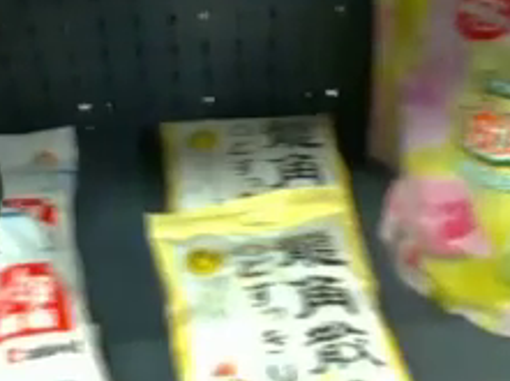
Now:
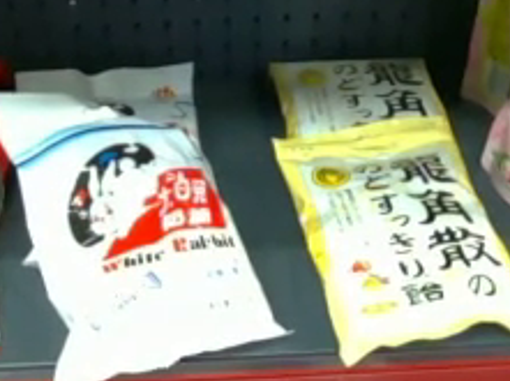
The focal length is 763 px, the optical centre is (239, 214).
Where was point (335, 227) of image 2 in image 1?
[202, 322]
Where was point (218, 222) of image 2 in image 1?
[62, 325]
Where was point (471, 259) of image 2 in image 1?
[350, 361]
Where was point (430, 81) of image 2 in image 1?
[334, 141]
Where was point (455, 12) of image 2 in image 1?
[359, 66]
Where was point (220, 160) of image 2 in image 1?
[92, 238]
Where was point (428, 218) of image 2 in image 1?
[306, 310]
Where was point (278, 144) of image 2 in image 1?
[154, 220]
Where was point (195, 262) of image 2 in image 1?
[30, 373]
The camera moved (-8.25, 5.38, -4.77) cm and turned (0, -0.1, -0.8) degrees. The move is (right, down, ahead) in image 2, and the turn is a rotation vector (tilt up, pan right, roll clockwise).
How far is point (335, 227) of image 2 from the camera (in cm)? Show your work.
Same point in image 1: (202, 322)
Lens distortion: small
With the camera's turn undone = (202, 322) rotated by (0, 0.1, 0.8) degrees = (202, 321)
Parallax in x = 202 − 335 = -133 px
Pixels from centre = 202 − 239 = -37 px
Depth = (focal length × move right − pixels from centre × move ahead) / parallax = (763 × (-8.25) − (-37) × (-4.77)) / (-133) = (-6294.75 − 176.49) / (-133) = -6471.24 / (-133) = 48.7 cm
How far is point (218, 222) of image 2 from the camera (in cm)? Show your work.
Same point in image 1: (62, 325)
Lens distortion: small
With the camera's turn undone = (62, 325) rotated by (0, 0.1, 0.8) degrees = (62, 322)
Parallax in x = 62 − 218 = -156 px
Pixels from centre = 62 − 239 = -177 px
Depth = (focal length × move right − pixels from centre × move ahead) / parallax = (763 × (-8.25) − (-177) × (-4.77)) / (-156) = (-6294.75 − 844.29) / (-156) = -7139.04 / (-156) = 45.8 cm
